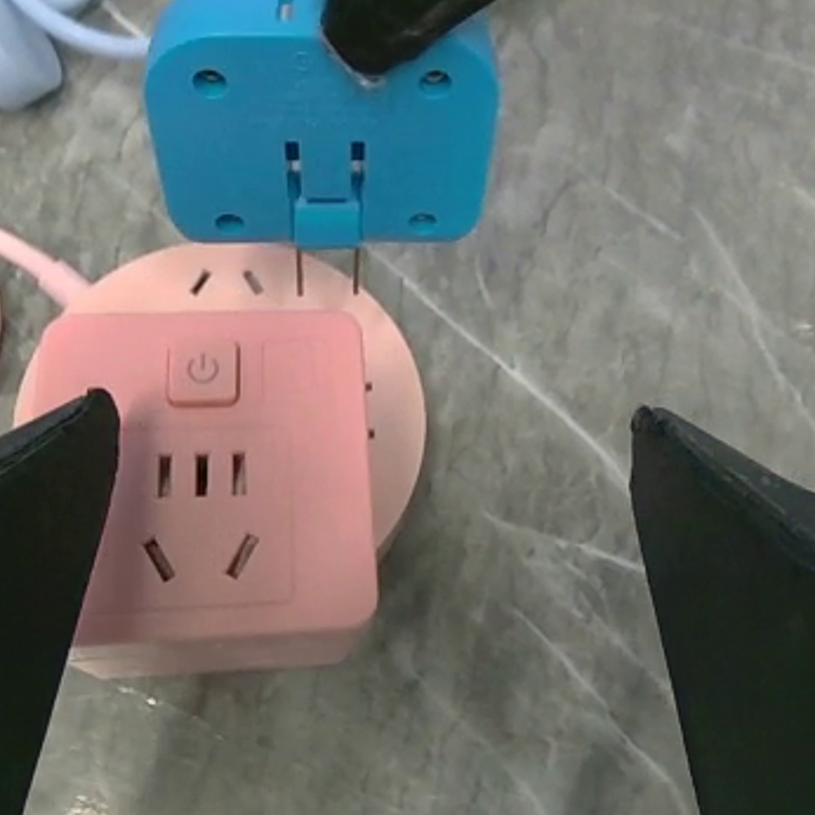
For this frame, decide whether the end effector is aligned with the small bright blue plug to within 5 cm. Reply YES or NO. YES
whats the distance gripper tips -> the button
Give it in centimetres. 3.6 cm
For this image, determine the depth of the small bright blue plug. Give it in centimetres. 17.0 cm
